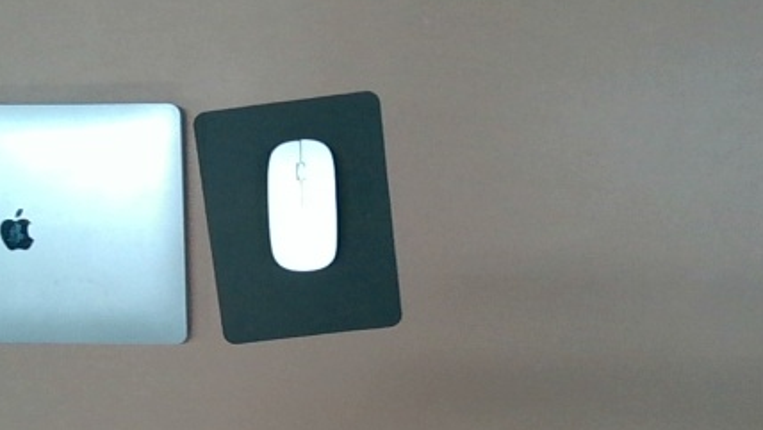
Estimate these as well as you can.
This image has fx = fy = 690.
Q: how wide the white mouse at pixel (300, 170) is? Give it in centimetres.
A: 5.9
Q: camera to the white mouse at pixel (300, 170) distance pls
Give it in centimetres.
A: 59.6
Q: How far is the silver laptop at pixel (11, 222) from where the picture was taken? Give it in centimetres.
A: 61.7
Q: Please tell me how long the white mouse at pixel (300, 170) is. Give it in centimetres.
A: 11.3
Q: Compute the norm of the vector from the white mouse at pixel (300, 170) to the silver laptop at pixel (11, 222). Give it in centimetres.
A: 26.4
